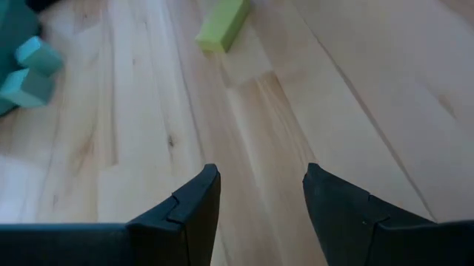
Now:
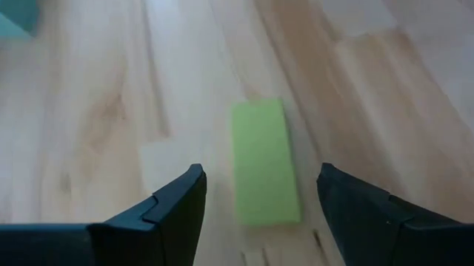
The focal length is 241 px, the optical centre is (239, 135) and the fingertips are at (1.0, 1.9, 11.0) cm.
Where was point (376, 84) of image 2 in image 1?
[251, 116]
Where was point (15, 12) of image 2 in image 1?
[37, 90]
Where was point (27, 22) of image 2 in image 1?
[44, 94]
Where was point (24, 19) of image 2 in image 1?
[43, 93]
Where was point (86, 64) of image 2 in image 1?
[74, 118]
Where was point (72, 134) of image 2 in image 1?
[62, 165]
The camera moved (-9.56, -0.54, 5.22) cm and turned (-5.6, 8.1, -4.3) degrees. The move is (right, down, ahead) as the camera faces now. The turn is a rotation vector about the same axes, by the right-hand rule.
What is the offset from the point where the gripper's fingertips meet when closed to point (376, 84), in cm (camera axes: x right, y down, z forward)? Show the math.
In image 1: (251, 116)
Lens distortion: small
Corrected for the turn = (251, 116) rotated by (5.6, -8.1, 4.3) degrees = (219, 92)
Shift in x = 219 − 376 = -157 px
Pixels from centre = 219 − 239 = -20 px
Depth = (focal length × move right − pixels from centre × move ahead) / shift = (241 × (-9.56) − (-20) × 5.22) / (-157) = (-2303.96 − (-104.4)) / (-157) = -2199.56 / (-157) = 14.0 cm
Right of the camera = (x − centre x) × depth / focal length = (376 − 239) × 14.0 / 241 = 8.0 cm
Down from the camera = (y − centre y) × depth / focal length = (84 − 135) × 14.0 / 241 = -3.0 cm
From the fingertips = (right, down, depth) − fingertips = (8.0, -3.0, 14.0) − (1.0, 1.9, 11.0) = (7.0, -4.9, 3.0) cm
Between the fingers? no
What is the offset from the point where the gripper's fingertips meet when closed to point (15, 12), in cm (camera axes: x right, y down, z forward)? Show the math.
In image 1: (37, 90)
Lens distortion: too large to triangulate
Depth by eye ≈ 17.1 cm
Right of the camera ≈ -16.0 cm
Down from the camera ≈ -8.9 cm
From the fingertips = (right, down, depth) − fingertips = (-16.0, -8.9, 17.1) − (1.0, 1.9, 11.0) = (-17.0, -10.8, 6.1) cm
Between the fingers? no
